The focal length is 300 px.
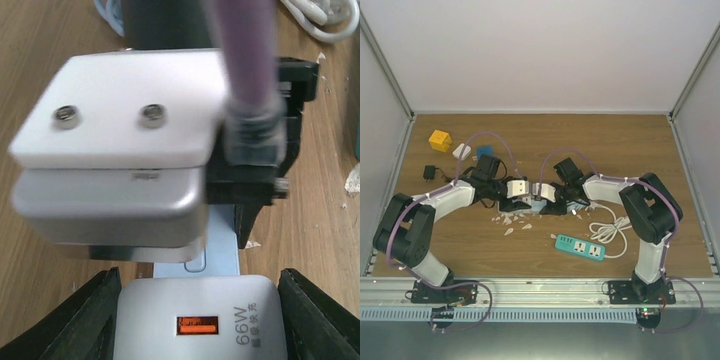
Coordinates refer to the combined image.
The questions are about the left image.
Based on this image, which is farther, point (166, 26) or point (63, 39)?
point (63, 39)

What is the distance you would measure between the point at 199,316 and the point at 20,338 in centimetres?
4.5

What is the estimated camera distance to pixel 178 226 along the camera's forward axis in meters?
0.060

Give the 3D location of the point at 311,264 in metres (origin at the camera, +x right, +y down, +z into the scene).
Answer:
(0.078, 0.050, 0.168)

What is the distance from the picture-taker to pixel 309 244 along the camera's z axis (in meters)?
0.174

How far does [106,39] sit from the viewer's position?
11.45 inches

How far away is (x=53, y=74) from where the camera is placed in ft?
0.913

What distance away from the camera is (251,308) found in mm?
82

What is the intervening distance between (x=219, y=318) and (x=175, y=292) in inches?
0.58

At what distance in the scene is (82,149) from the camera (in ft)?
0.205

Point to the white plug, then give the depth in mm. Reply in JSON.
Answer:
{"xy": [202, 330], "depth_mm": 81}

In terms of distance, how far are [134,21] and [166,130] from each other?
0.240 ft

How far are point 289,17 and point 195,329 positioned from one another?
286mm

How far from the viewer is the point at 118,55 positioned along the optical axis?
8.3 cm

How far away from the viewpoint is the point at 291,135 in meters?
0.112

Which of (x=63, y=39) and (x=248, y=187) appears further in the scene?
(x=63, y=39)

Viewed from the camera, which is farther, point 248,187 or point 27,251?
point 27,251

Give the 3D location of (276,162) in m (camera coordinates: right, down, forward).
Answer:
(0.021, -0.004, 0.062)
